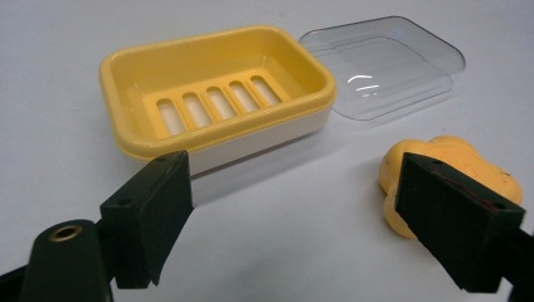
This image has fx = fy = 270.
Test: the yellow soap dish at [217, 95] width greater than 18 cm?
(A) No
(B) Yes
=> A
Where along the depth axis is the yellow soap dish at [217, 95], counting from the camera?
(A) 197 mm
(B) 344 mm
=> A
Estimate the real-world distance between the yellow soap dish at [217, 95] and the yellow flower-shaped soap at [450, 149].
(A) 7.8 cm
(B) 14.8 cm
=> B
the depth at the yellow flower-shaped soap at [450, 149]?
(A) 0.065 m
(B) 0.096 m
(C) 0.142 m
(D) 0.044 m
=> C
